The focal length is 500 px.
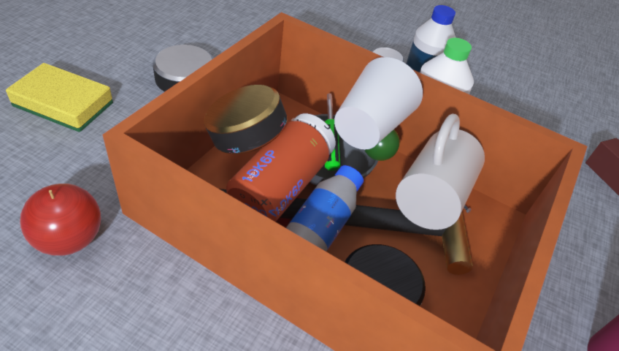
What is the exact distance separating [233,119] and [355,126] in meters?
0.126

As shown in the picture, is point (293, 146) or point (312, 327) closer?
point (312, 327)

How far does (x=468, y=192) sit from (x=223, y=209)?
0.256 m

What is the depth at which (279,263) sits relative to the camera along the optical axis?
0.433 m

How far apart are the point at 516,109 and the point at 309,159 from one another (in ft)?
1.379

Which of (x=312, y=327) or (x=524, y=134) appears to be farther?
(x=524, y=134)

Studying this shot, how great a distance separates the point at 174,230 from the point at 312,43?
0.973ft

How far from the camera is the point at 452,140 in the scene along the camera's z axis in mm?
549

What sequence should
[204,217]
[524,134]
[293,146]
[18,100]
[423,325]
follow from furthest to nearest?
[18,100] > [524,134] > [293,146] > [204,217] > [423,325]

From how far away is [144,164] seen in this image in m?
0.456

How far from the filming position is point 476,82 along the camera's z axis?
80.8 cm

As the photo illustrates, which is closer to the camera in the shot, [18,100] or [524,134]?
[524,134]

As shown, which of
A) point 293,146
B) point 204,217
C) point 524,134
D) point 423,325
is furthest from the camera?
point 524,134

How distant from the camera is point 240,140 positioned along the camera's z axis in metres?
0.501

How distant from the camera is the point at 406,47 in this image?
853 mm

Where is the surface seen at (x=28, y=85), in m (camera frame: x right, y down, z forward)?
(-0.358, -0.114, 0.636)

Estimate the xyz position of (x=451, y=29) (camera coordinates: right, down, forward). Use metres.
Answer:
(0.198, -0.203, 0.695)

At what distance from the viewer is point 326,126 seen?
540 millimetres

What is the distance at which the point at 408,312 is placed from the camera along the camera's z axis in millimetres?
379

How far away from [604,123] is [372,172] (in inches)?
16.04

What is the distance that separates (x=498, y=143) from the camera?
58.1 centimetres

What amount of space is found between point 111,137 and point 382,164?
0.336 metres

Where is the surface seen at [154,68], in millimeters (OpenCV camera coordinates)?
(-213, -147, 684)
